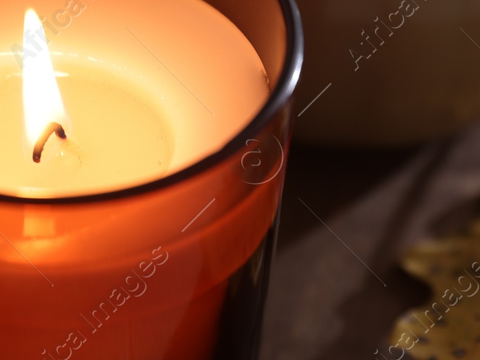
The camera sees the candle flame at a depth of 33 cm.
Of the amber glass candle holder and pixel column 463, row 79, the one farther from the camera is pixel column 463, row 79.
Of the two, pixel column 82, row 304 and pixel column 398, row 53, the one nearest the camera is pixel column 82, row 304.
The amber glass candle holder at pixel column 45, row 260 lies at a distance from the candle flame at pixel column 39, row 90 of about 3 cm.
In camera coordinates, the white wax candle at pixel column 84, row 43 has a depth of 35 cm.
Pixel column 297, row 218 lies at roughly 40 cm from the camera.
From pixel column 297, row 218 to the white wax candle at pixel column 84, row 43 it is 7 cm.
